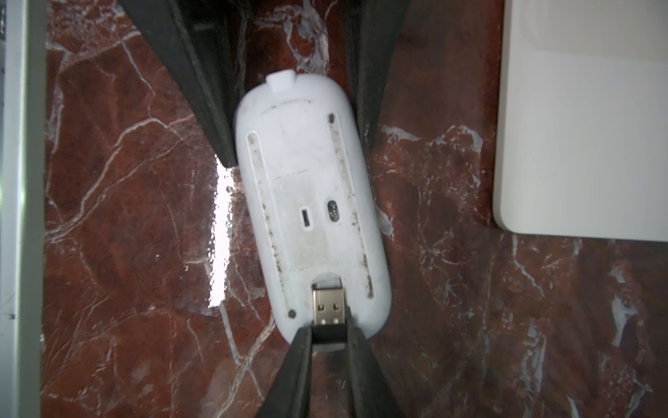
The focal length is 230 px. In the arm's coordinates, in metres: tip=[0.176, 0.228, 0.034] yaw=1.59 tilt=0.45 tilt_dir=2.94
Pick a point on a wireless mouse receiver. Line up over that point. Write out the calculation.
Wireless mouse receiver: at (328, 308)
Where the gripper would land: (329, 339)
Gap right in the picture ≈ -0.002 m
Gap up in the picture ≈ 0.013 m
Picture right, in the arm's axes = (cos(yaw), sin(yaw)) = (cos(1.59), sin(1.59)) = (-0.019, 1.000)
Picture up, in the arm's axes = (-sin(yaw), cos(yaw)) = (-1.000, -0.019)
Move = gap right × picture right + gap up × picture up = -0.002 × (-0.019, 1.000) + 0.013 × (-1.000, -0.019) = (-0.013, -0.002) m
Goal = tip + move = (0.176, 0.228) + (-0.013, -0.002) = (0.163, 0.226) m
Length of the move = √((-0.013)² + (-0.002)²) = 0.013 m
Already lined up (within 0.02 m)? 0.013 < 0.02, so yes
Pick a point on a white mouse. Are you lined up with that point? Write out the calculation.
White mouse: at (307, 173)
Where the gripper would land: (329, 339)
Gap right in the picture ≈ -0.010 m
Gap up in the picture ≈ 0.063 m
Picture right, in the arm's axes = (cos(yaw), sin(yaw)) = (cos(1.59), sin(1.59)) = (-0.019, 1.000)
Picture up, in the arm's axes = (-sin(yaw), cos(yaw)) = (-1.000, -0.019)
Move = gap right × picture right + gap up × picture up = -0.010 × (-0.019, 1.000) + 0.063 × (-1.000, -0.019) = (-0.063, -0.011) m
Goal = tip + move = (0.176, 0.228) + (-0.063, -0.011) = (0.113, 0.217) m
Length of the move = √((-0.063)² + (-0.011)²) = 0.064 m
Lined up (within 0.02 m)? 0.064 ≥ 0.02, so no
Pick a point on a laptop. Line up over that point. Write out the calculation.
Laptop: at (585, 144)
Where the gripper would land: (329, 339)
Gap right in the picture ≈ 0.131 m
Gap up in the picture ≈ 0.080 m
Picture right, in the arm's axes = (cos(yaw), sin(yaw)) = (cos(1.59), sin(1.59)) = (-0.019, 1.000)
Picture up, in the arm's axes = (-sin(yaw), cos(yaw)) = (-1.000, -0.019)
Move = gap right × picture right + gap up × picture up = 0.131 × (-0.019, 1.000) + 0.080 × (-1.000, -0.019) = (-0.082, 0.129) m
Goal = tip + move = (0.176, 0.228) + (-0.082, 0.129) = (0.094, 0.357) m
Length of the move = √((-0.082)² + 0.129²) = 0.153 m
Already lined up (within 0.02 m)? 0.153 ≥ 0.02, so no
